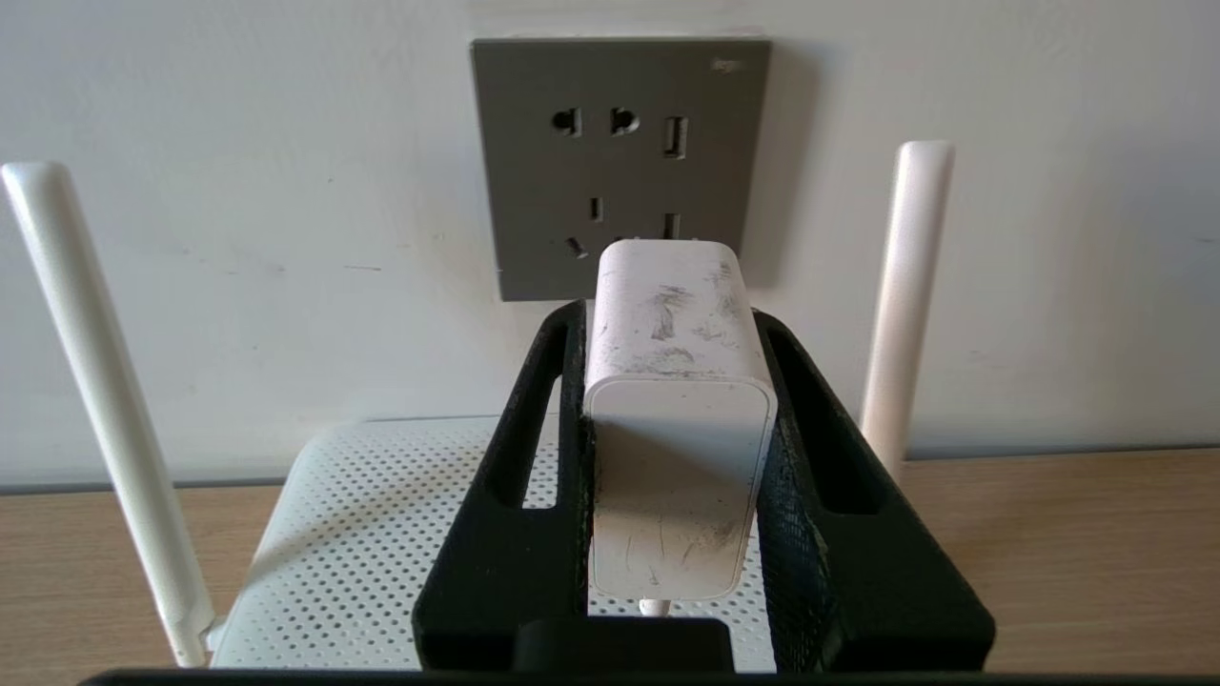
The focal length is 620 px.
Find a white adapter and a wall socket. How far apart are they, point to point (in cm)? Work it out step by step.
White adapter: at (680, 393), depth ≈ 9.2 cm
Wall socket: at (620, 117), depth ≈ 19.2 cm
Difference across the image ≈ 7.9 cm
Depth difference = 19.2 - 9.2 = 10.0 cm
Total distance = √(difference across the image² + depth difference²) = √(7.9² + 10.0²) = 12.7 cm
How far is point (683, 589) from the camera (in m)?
0.117
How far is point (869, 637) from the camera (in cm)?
6.4
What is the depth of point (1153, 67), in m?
0.205
